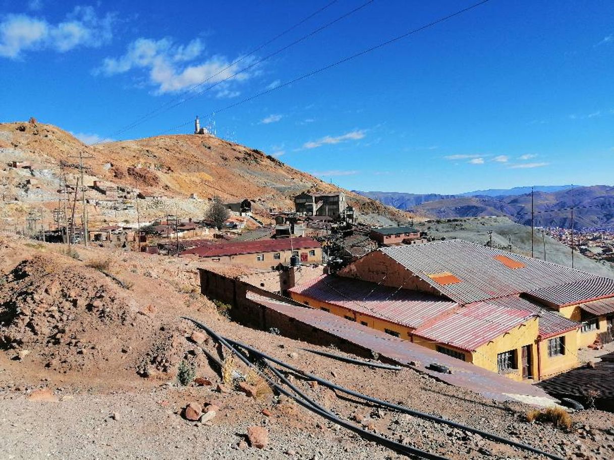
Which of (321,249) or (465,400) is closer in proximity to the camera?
(465,400)

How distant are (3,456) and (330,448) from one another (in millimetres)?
3791

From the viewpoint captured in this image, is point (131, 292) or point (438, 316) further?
point (438, 316)

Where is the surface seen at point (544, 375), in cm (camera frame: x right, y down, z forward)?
(896, 548, 1656)

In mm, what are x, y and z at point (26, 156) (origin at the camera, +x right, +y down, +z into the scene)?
(-41473, -10877, 64963)

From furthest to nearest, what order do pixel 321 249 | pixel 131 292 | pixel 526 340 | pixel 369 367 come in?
1. pixel 321 249
2. pixel 526 340
3. pixel 131 292
4. pixel 369 367

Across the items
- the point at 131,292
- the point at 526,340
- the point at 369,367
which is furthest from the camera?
the point at 526,340

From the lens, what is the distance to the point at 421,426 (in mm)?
6584

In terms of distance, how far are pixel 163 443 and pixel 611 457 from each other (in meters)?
6.01

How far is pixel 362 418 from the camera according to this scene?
671cm

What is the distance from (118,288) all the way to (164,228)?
37.0 m

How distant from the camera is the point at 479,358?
47.6 feet

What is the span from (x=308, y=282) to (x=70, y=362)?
17.8 metres

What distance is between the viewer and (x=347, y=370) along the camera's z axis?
880 cm

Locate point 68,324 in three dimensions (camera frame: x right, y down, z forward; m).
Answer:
(-4.92, 1.96, 9.07)

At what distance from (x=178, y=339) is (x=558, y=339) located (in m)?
15.4

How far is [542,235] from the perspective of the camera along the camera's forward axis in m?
53.5

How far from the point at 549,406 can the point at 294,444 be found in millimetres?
5726

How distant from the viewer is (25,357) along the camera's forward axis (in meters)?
8.23

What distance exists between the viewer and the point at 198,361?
7.97 metres

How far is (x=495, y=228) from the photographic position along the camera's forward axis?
59.9m

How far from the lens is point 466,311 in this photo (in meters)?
17.8

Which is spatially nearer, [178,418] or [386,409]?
[178,418]
